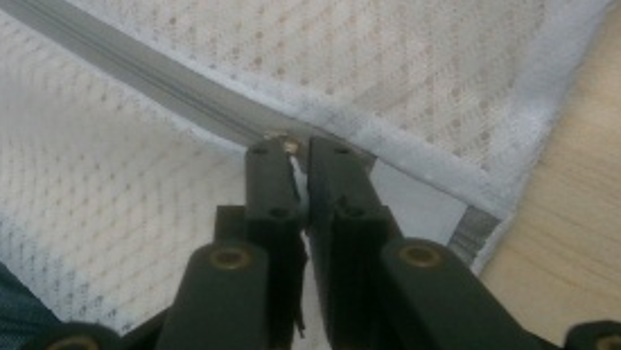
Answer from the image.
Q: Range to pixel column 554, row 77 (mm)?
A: Pixel column 554, row 77 sits about 130mm away.
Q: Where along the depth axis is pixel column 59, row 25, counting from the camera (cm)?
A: It's roughly 18.0cm from the lens.
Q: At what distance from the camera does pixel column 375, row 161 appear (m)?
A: It's 0.134m away.
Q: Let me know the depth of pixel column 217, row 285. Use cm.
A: Somewhere near 6.4cm.
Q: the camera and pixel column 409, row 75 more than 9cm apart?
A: yes
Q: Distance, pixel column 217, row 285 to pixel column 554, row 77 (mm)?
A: Just about 106mm.
